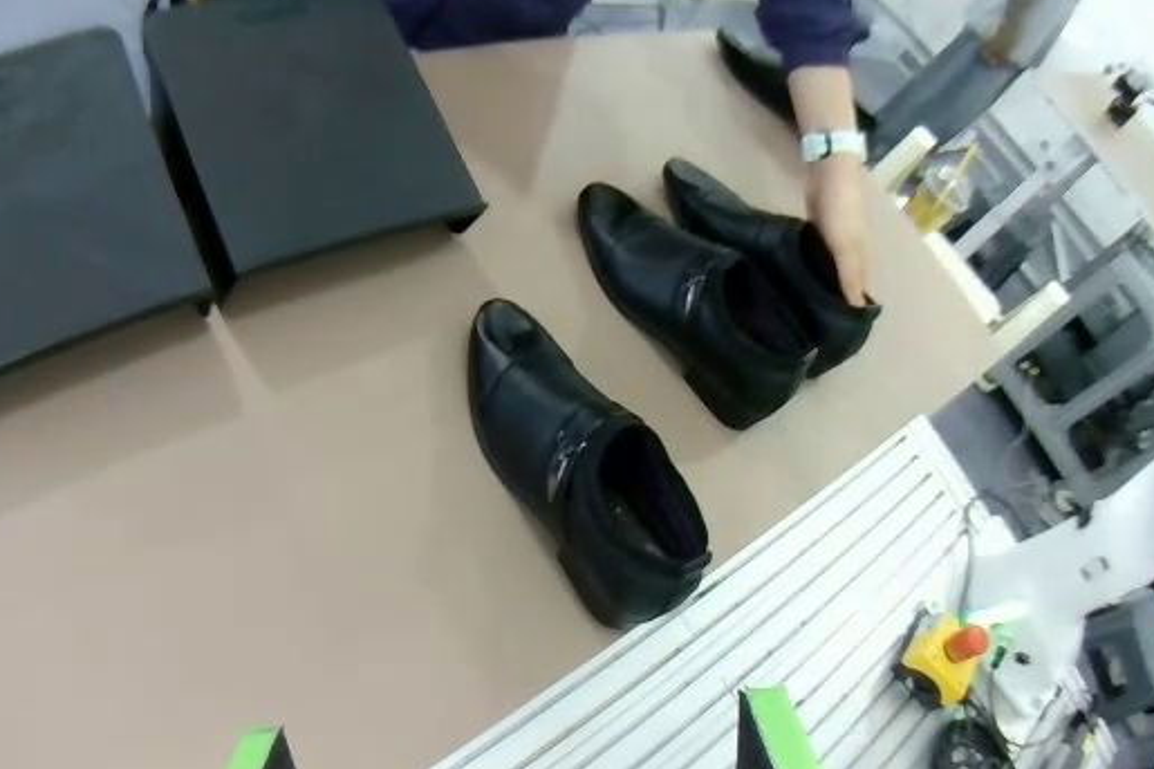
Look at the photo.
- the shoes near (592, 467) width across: 0.105m
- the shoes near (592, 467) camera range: 0.522m
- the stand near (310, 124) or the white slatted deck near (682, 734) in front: the stand
